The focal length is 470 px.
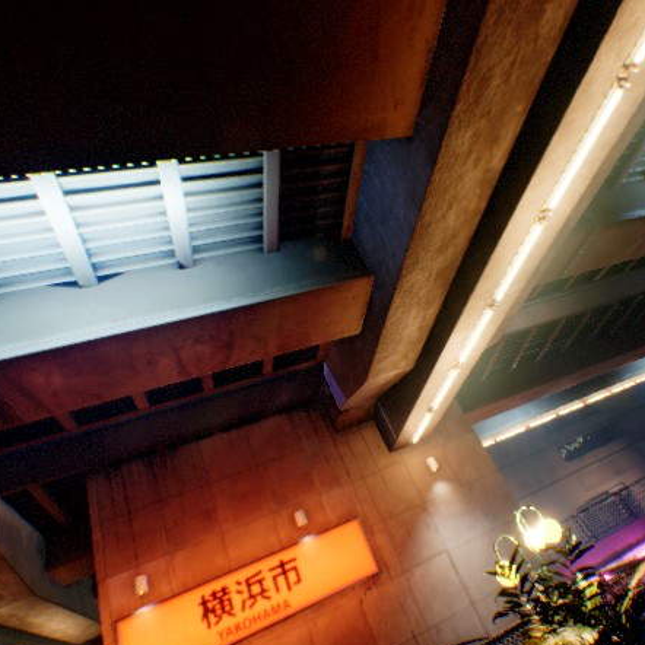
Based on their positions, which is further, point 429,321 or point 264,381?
point 264,381

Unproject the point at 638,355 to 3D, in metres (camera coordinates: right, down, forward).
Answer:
(18.43, 1.89, 25.52)

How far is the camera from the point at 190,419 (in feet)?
52.6

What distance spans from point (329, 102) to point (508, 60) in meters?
2.48

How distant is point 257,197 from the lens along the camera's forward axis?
371 inches

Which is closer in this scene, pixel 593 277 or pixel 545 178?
pixel 545 178

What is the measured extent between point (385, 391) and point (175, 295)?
7.82 meters

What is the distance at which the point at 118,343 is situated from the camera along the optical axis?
29.1 feet

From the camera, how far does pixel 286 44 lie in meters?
5.72

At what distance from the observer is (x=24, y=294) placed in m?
9.00

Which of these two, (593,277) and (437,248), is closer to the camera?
(437,248)

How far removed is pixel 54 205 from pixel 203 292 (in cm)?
280

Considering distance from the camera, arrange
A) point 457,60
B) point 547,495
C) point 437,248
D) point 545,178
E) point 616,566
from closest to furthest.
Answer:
point 616,566 → point 457,60 → point 545,178 → point 437,248 → point 547,495

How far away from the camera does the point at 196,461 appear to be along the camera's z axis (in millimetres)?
15128

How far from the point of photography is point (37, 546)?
15888mm

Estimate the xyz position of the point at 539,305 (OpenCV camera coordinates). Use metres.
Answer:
(10.06, -0.79, 20.66)

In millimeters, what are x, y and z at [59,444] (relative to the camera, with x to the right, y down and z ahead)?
(-7969, 3713, 15249)

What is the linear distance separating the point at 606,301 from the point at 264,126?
20.8 meters

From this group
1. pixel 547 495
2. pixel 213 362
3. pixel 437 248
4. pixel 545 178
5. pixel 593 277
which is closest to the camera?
pixel 545 178

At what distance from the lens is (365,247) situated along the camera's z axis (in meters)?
10.1

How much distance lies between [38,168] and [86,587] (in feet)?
63.9

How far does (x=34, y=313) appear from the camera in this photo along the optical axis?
878 centimetres

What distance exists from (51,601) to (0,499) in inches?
175
